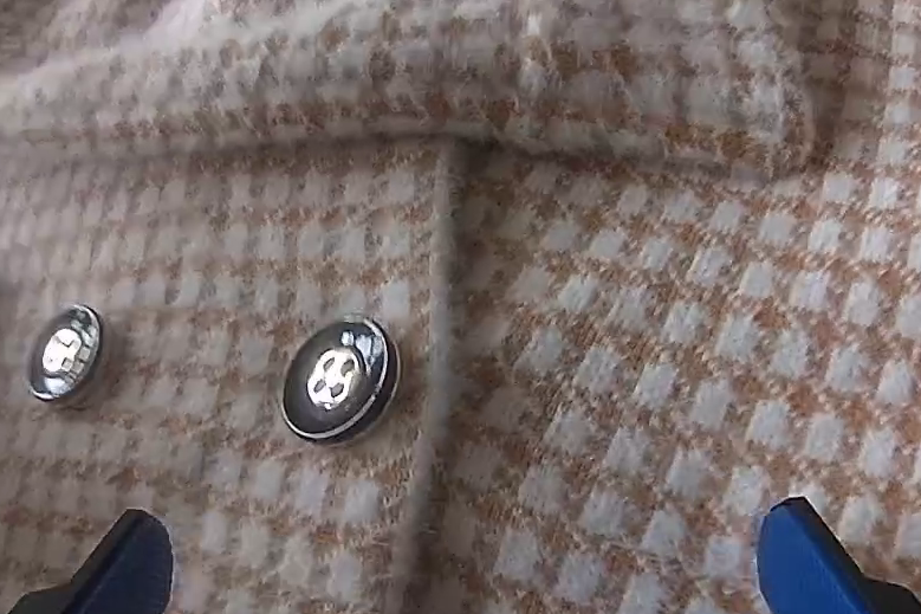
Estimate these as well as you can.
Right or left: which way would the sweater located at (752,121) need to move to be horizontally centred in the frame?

left

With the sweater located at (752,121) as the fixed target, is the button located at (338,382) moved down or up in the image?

up

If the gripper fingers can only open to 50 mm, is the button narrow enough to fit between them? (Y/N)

Y

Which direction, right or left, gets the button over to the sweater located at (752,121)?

right

